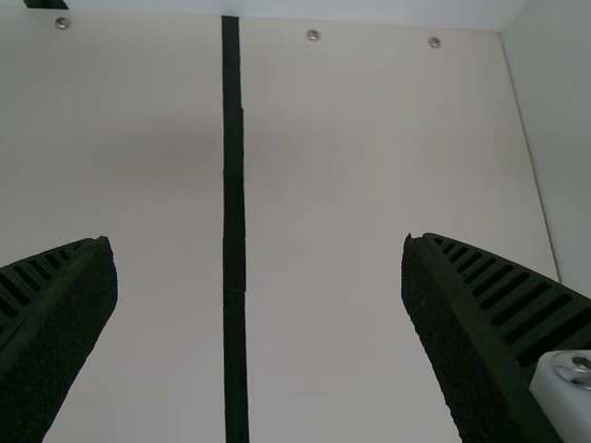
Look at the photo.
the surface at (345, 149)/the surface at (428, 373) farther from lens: the surface at (345, 149)
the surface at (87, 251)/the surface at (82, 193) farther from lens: the surface at (82, 193)
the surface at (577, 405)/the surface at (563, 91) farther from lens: the surface at (563, 91)
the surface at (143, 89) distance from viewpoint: 41 cm
